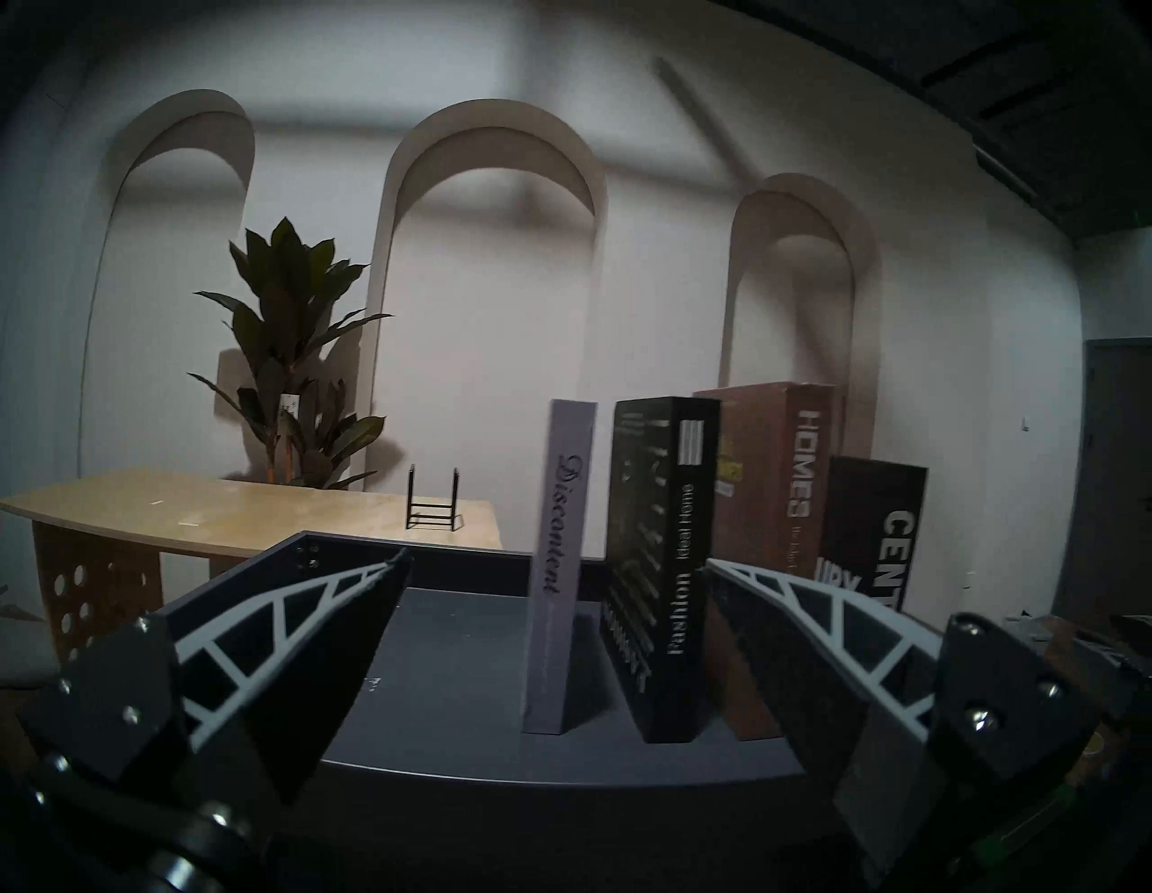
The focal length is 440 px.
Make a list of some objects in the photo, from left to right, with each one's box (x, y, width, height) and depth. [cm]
- green potted plant: [189, 217, 203, 271]; 116.0 cm
- black wire stand: [405, 464, 58, 67]; 113.5 cm
- white book: [522, 400, 75, 334]; 29.4 cm
- black book: [601, 397, 119, 345]; 29.8 cm
- brown book: [696, 382, 139, 358]; 29.8 cm
- black book: [813, 456, 114, 155]; 32.0 cm

